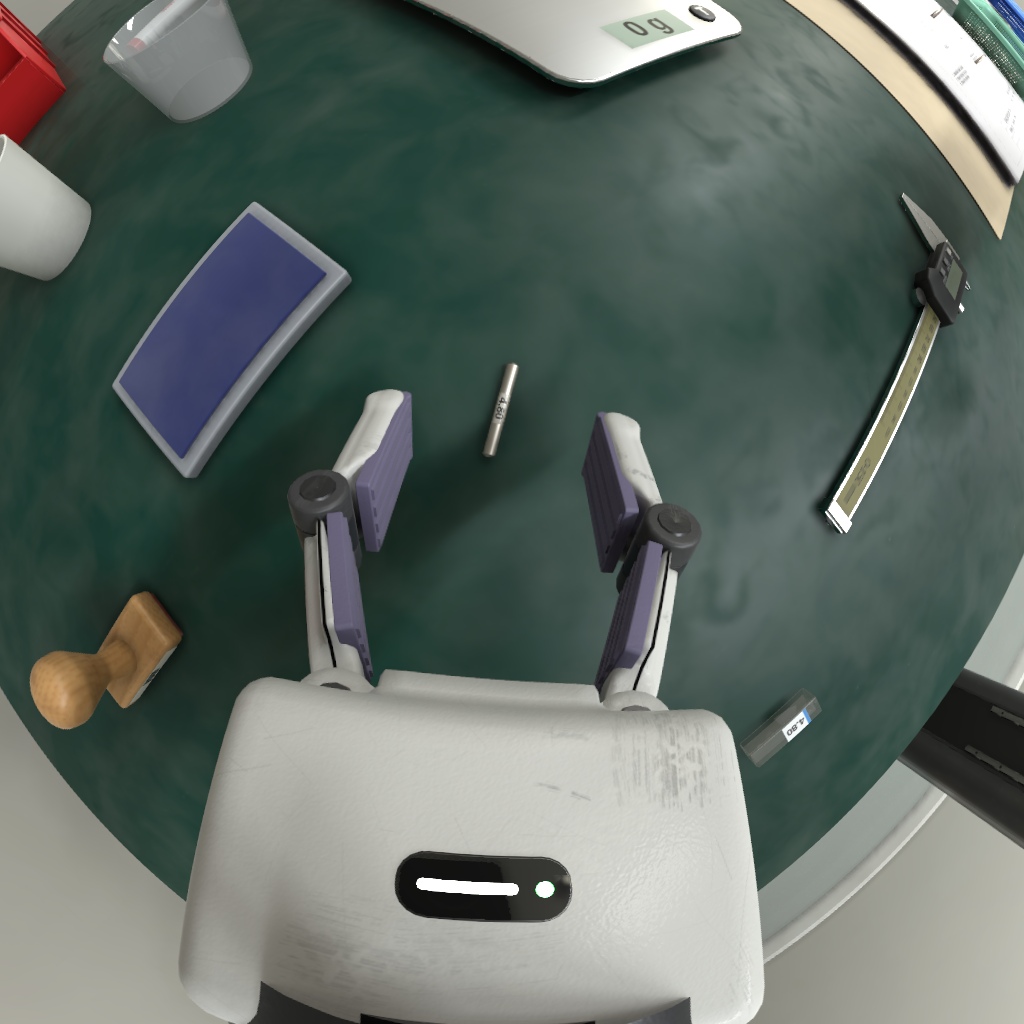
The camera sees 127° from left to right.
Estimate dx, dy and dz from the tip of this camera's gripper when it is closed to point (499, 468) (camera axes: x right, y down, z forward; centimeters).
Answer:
(-0.1, 0.0, 4.3)

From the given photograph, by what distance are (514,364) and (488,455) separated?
1.44 inches

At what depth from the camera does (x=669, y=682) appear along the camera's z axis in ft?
0.622

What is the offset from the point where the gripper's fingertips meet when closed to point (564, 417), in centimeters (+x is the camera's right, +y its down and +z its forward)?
(2.4, -2.0, 4.3)

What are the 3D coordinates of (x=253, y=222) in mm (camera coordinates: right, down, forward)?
(-113, -126, 152)

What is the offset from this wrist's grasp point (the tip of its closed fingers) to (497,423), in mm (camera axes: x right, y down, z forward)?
(-2, -17, 37)

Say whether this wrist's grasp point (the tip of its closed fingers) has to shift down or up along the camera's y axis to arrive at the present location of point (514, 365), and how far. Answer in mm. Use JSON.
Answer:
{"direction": "up", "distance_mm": 39}

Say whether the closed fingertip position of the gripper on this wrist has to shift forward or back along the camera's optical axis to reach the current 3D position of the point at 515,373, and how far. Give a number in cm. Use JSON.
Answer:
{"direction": "forward", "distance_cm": 3.7}

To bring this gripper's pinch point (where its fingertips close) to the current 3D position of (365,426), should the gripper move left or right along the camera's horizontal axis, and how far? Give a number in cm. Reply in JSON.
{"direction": "left", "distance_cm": 3.5}

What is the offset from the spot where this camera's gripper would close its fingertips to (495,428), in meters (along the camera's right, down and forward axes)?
(-0.002, -0.015, 0.038)

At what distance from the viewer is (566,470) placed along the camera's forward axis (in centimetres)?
18.0

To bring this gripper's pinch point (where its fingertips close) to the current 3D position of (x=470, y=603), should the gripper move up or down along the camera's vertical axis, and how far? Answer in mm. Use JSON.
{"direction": "down", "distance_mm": 53}

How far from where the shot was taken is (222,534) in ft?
0.570

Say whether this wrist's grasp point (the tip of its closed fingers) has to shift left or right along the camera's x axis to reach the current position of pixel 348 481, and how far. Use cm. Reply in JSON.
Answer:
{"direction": "left", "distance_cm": 3.6}

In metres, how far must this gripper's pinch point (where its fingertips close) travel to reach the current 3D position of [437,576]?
0.067

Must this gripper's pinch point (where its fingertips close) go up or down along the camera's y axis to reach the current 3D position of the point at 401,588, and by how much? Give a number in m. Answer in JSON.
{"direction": "down", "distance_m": 0.047}

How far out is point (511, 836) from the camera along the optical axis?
4.3cm

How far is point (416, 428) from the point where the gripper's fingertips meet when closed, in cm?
5.5
